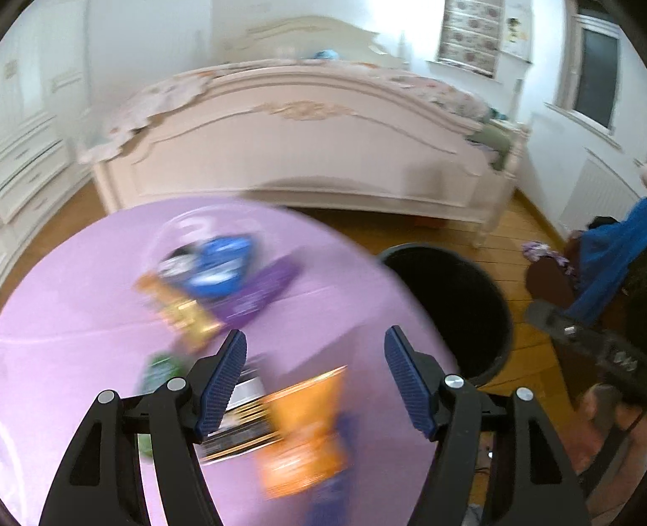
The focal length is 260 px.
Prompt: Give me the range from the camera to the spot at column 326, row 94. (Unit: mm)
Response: The spot at column 326, row 94 sits about 730 mm away.

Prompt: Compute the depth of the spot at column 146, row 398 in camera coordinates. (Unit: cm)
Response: Looks like 6.3 cm.

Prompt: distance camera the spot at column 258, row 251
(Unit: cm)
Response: Approximately 25.5 cm.

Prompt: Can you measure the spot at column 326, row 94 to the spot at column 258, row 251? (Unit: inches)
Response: Estimated: 28.6 in.

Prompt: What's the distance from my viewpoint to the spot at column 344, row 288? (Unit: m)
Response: The camera is 0.228 m from the spot at column 344, row 288.

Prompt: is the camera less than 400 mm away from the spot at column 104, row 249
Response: Yep

